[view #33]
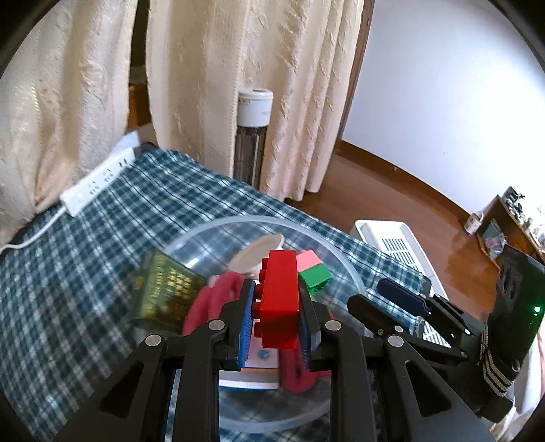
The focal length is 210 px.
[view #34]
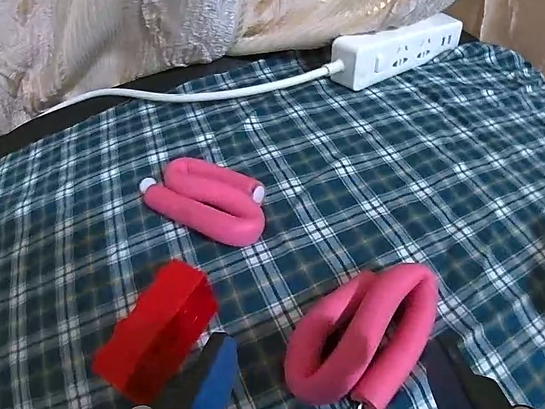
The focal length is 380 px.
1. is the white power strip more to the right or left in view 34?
right
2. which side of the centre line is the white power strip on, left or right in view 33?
left
